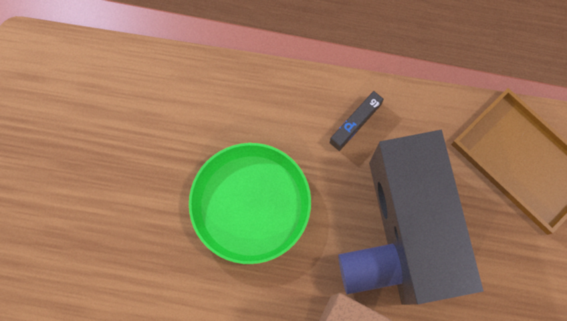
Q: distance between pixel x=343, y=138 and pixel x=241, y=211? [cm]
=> approx. 10.1 cm
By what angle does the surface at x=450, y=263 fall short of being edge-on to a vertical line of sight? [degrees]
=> approx. 90 degrees
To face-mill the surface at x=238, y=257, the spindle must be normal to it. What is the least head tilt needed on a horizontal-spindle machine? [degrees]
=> approx. 23 degrees
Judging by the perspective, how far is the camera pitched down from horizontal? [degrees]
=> approx. 77 degrees
